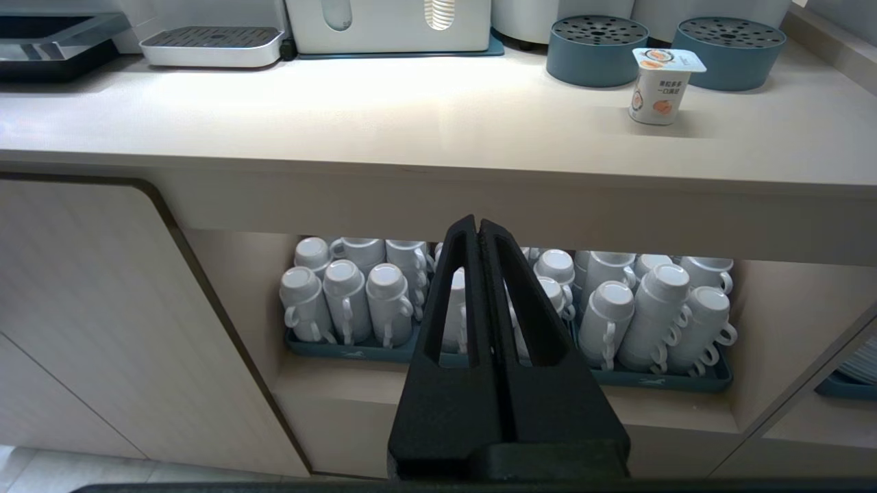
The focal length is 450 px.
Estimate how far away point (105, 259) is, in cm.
55.6
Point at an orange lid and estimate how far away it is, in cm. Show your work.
Location: (671, 60)
Edges: (636, 57), (701, 61)
Size in the image = sqrt((701 - 636)**2 + (61 - 57)**2) = 65 px
Physical size ~ 6.2 cm
Depth = focal length * physical size / size in the image = 450 * 6.2 / 65 = 42.9 cm
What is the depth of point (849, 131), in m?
0.456
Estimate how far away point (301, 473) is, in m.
1.004
